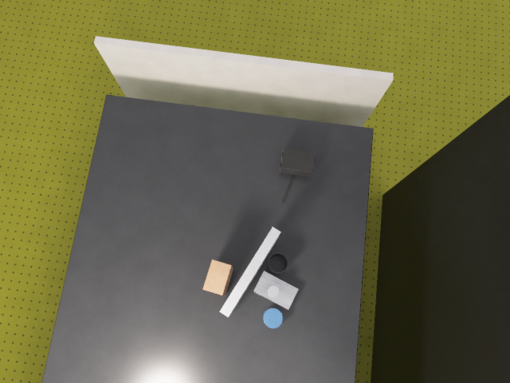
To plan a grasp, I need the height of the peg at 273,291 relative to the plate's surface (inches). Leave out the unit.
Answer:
1.4
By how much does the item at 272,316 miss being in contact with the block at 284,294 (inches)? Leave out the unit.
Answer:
0.4
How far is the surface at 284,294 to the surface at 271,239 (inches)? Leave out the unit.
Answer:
6.5
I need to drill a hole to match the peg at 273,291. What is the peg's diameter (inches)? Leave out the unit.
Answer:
1.0
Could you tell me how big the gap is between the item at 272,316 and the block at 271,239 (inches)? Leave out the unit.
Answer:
2.6
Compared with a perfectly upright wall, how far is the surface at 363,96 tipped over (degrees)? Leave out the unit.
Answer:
0
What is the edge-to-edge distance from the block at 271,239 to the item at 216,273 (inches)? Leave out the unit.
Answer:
0.5
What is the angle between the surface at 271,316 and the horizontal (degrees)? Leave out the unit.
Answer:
0
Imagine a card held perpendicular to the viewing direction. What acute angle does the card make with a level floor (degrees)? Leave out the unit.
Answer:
14
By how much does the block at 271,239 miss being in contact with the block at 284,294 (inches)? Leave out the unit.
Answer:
0.5
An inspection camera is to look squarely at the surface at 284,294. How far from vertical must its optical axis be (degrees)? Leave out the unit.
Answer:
0
